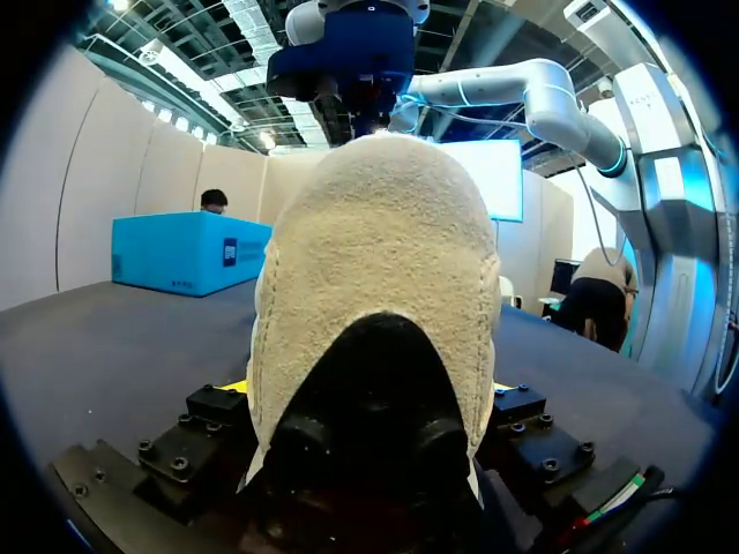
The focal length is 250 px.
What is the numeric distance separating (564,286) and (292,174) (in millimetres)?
3182

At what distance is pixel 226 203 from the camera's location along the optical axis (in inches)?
57.31

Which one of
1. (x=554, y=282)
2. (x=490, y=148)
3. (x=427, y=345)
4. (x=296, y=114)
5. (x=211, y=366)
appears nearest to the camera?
(x=427, y=345)

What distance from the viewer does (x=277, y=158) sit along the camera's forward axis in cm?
242.8

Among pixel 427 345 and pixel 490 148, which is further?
pixel 490 148

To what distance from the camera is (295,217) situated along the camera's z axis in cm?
6.3

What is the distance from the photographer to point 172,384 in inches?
4.56

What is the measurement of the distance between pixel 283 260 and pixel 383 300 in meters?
0.03

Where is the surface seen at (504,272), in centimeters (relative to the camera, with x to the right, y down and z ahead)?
(129.5, -8.9, 206.5)

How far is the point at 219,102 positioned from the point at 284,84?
18.669ft

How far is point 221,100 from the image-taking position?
3.33 meters

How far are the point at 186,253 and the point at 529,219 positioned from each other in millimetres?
2645

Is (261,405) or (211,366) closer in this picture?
(261,405)

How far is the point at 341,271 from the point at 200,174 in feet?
8.99

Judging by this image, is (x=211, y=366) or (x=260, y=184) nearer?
(x=211, y=366)

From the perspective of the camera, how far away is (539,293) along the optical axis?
216.8 cm

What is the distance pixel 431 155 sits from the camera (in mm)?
61

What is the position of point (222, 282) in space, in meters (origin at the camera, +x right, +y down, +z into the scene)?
(-0.276, 0.000, 0.407)

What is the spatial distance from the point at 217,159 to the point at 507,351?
2.82 metres

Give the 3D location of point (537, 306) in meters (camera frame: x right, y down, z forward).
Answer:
(1.846, 0.261, 2.182)

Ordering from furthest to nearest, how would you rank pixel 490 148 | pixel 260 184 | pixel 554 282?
pixel 260 184, pixel 554 282, pixel 490 148

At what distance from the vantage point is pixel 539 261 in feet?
6.94

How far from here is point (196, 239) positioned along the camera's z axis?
320mm
